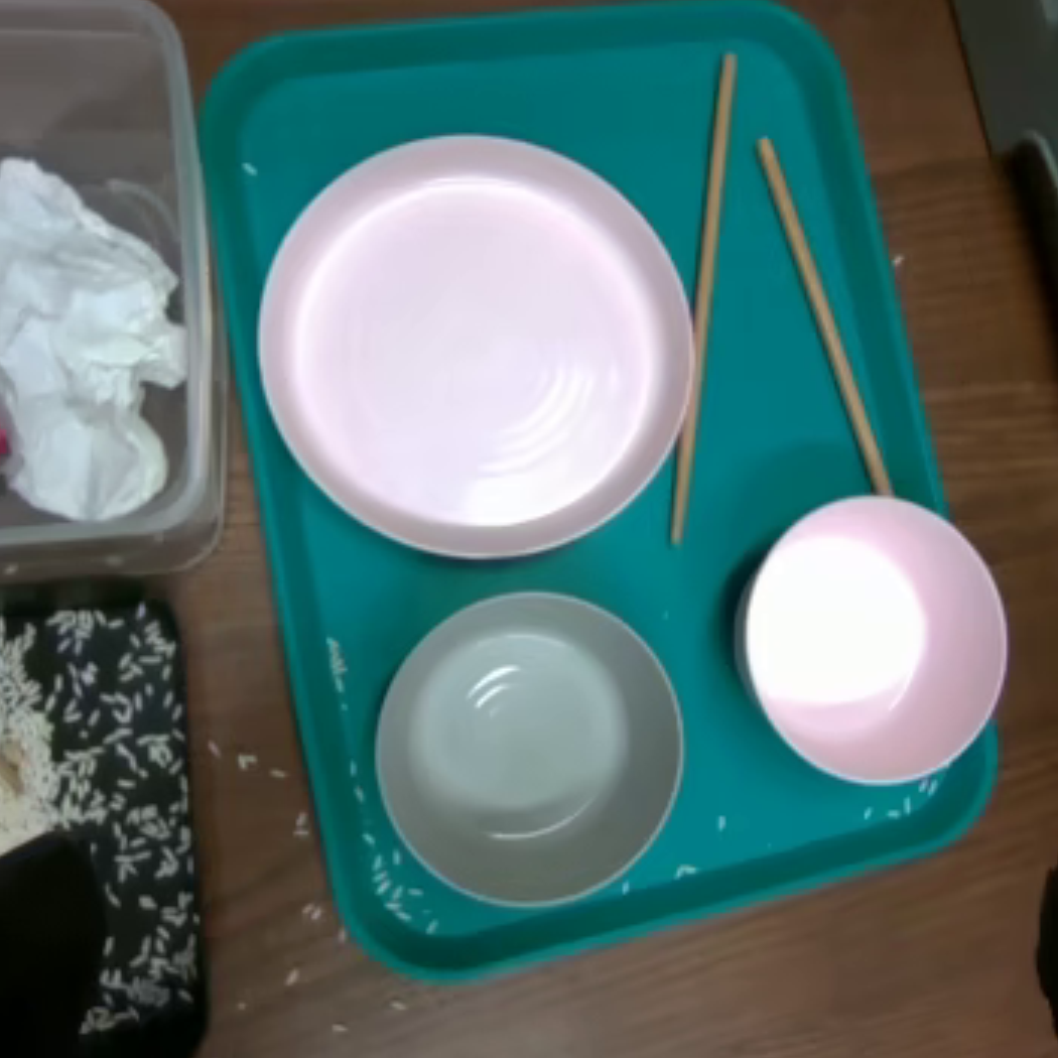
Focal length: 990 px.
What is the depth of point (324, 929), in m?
0.40
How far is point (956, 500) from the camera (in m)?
0.48
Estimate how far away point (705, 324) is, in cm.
45.9
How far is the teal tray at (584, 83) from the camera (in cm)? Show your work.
Actual span ≈ 30.0 cm
Opposite edges: (268, 529), (913, 392)
Span in the image = sqrt((913 - 268)^2 + (529 - 392)^2) = 659 px
Distance from the camera = focal length * actual span / span in the image = 990 * 30.0 / 659 = 45.1 cm
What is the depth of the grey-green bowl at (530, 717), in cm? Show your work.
Actual span ≈ 12.4 cm
Opposite edges: (529, 593), (529, 905)
Span in the image = 905 - 593 = 312 px
Distance from the camera = focal length * actual span / span in the image = 990 * 12.4 / 312 = 39.3 cm
